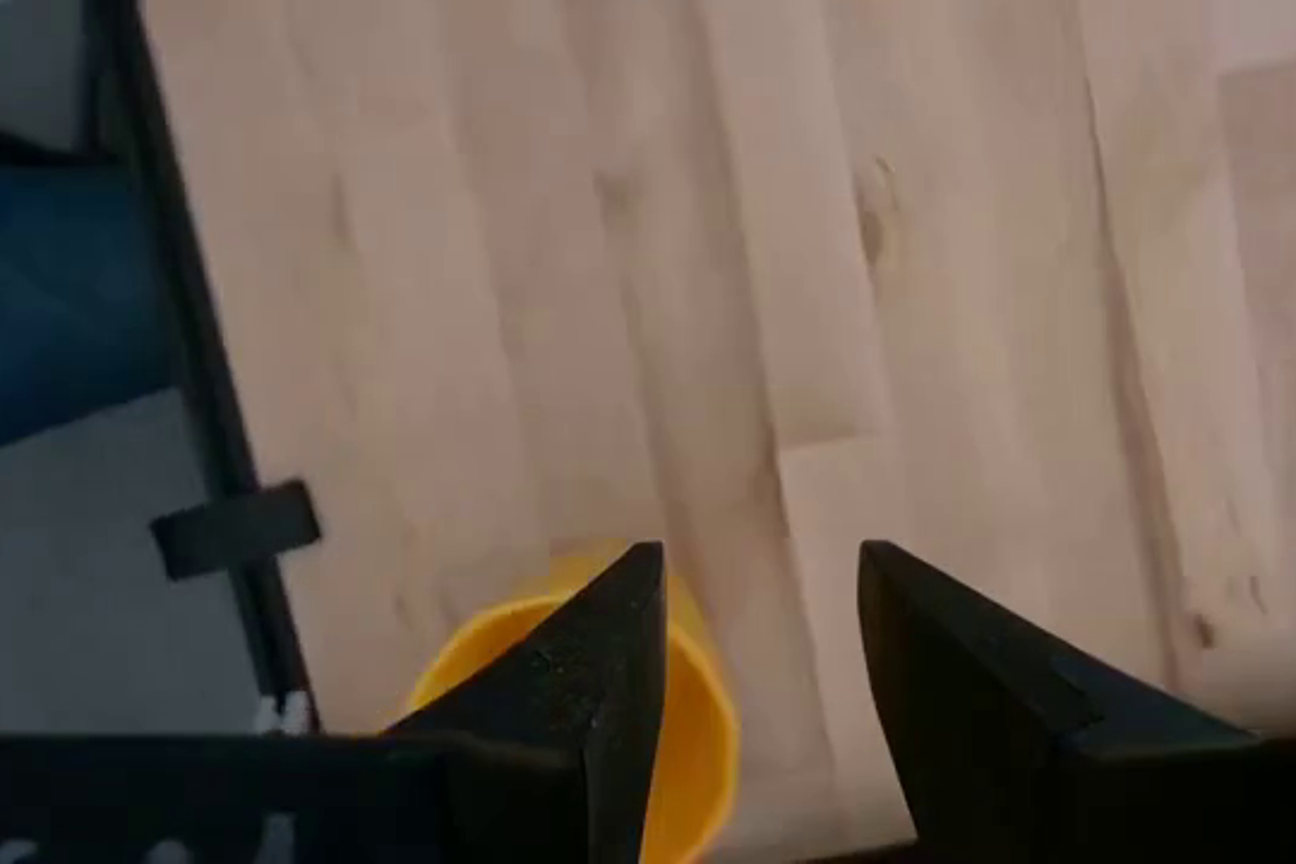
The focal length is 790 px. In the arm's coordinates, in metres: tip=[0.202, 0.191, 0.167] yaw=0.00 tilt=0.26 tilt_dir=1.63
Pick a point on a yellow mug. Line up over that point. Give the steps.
Yellow mug: at (697, 747)
Spot straight below the gripper: (735, 437)
Offset right in the picture ≈ -0.013 m
Offset up in the picture ≈ -0.074 m
Picture right, in the arm's axes = (cos(yaw), sin(yaw)) = (cos(0.00), sin(0.00)) = (1.000, 0.000)
Picture up, in the arm's axes = (-sin(yaw), cos(yaw)) = (0.000, 1.000)
Move = offset right × picture right + offset up × picture up = -0.013 × (1.000, 0.000) + (-0.074) × (0.000, 1.000) = (-0.013, -0.074) m
Goal = tip + move = (0.202, 0.191) + (-0.013, -0.074) = (0.189, 0.117) m
Distance to move = √((-0.013)² + (-0.074)²) = 0.075 m
Lined up already (within 0.02 m)? 0.075 ≥ 0.02, so no
